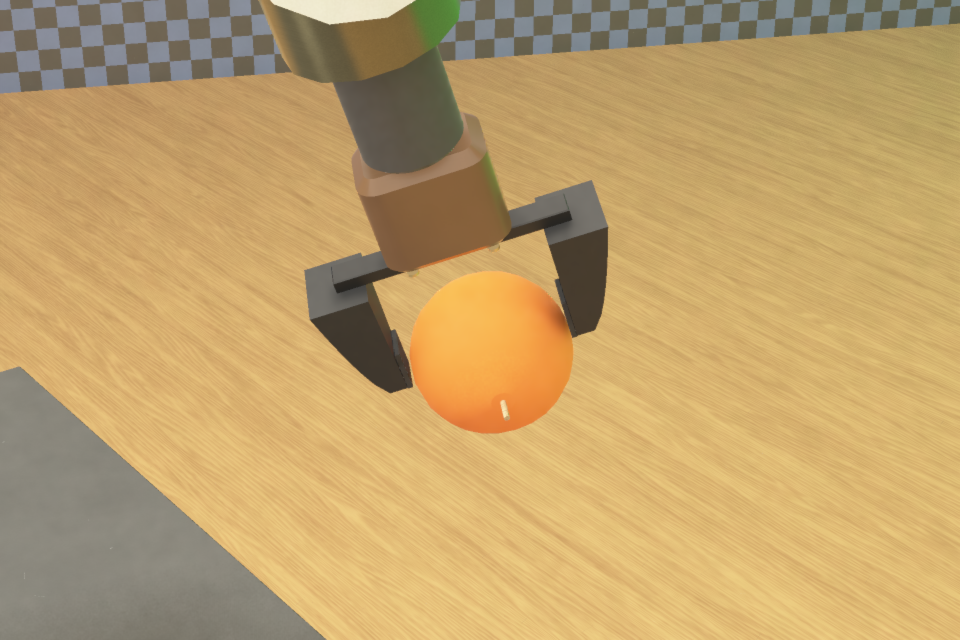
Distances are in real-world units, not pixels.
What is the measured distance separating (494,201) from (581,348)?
7.058ft

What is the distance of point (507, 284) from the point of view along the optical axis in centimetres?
72.1

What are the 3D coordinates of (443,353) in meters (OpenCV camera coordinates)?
(-0.015, 0.014, 0.711)

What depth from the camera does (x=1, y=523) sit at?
104.1 cm

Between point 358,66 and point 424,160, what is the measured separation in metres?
0.058

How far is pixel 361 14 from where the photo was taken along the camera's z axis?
56.0cm

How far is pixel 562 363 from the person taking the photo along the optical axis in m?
0.722

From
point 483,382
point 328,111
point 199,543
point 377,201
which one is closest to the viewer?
point 377,201

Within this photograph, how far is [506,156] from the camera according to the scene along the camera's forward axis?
360.2 cm

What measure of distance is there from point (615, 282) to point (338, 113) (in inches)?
41.81

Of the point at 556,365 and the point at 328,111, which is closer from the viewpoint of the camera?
the point at 556,365

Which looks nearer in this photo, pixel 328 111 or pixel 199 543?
pixel 199 543

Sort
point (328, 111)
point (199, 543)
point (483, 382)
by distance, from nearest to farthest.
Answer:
point (483, 382) < point (199, 543) < point (328, 111)

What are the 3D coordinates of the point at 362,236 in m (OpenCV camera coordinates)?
(-0.224, -0.159, 3.218)

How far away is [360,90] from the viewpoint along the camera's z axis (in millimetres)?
621

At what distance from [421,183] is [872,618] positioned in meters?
1.638

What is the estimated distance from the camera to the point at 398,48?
0.595 meters

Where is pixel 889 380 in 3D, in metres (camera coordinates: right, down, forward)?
(0.656, 0.097, 2.711)

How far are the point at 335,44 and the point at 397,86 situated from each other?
36 millimetres

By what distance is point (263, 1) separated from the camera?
1.957 feet

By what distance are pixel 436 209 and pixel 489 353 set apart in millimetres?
77

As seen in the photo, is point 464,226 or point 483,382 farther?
point 483,382

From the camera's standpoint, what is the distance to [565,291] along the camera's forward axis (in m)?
0.702
